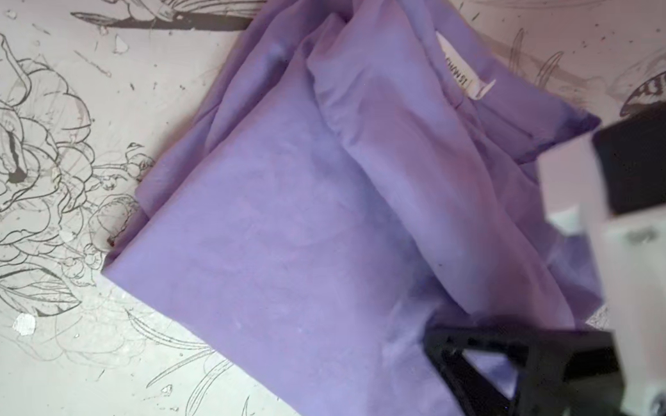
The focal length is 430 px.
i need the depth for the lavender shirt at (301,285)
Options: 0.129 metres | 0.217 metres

0.217 metres

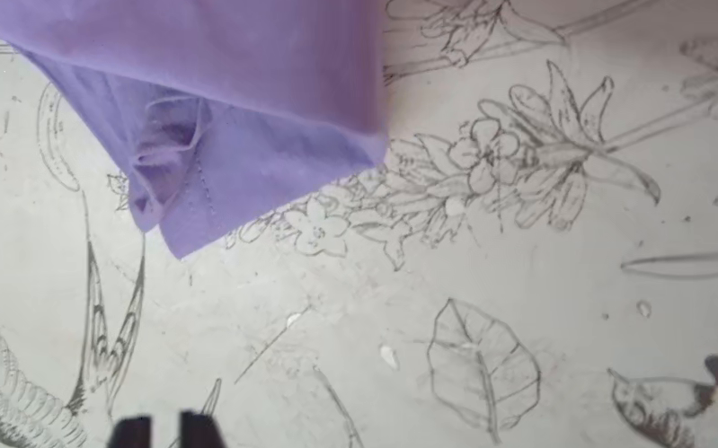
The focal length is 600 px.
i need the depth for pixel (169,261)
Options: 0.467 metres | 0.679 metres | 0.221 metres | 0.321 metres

0.221 metres

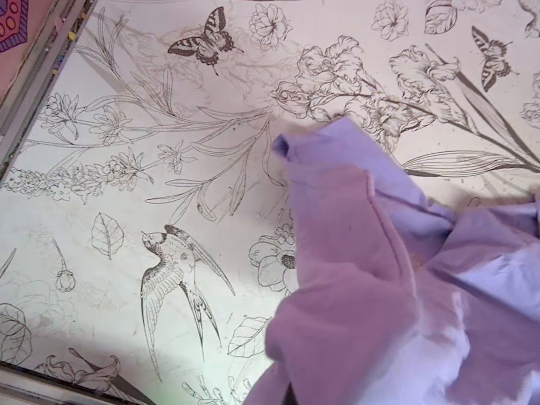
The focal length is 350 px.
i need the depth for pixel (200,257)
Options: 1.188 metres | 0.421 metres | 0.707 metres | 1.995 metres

0.421 metres

